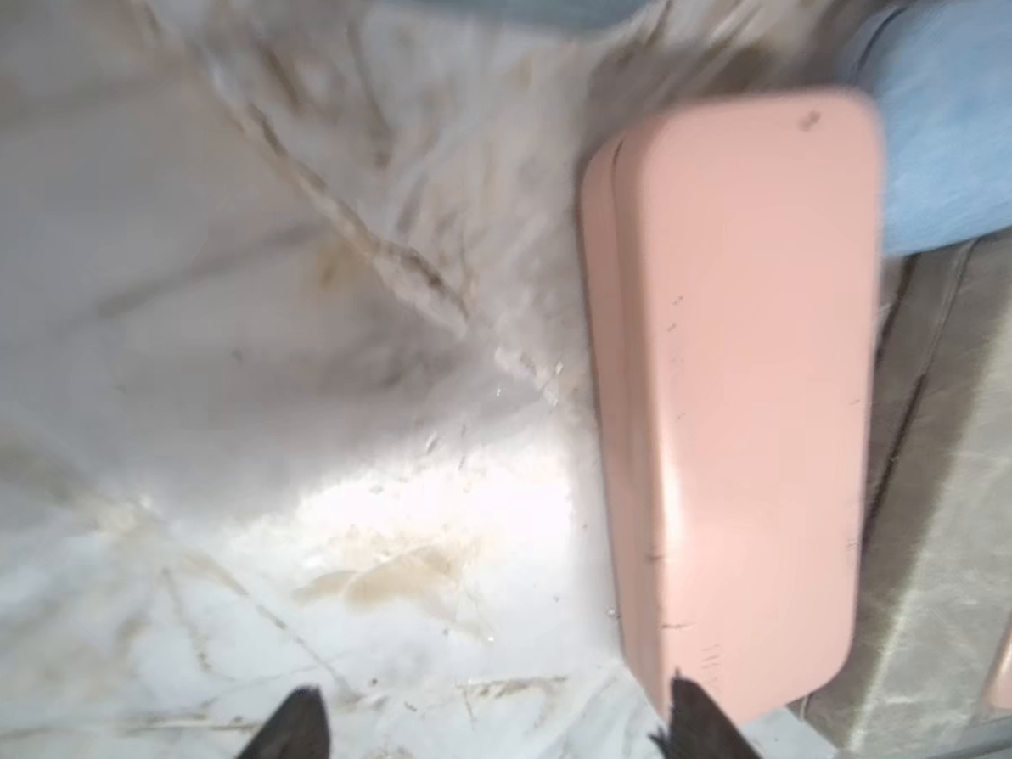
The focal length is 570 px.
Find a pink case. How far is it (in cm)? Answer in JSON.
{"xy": [730, 199], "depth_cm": 12.0}
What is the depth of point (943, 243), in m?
0.151
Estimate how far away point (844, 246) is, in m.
0.132
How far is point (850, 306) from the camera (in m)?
0.137
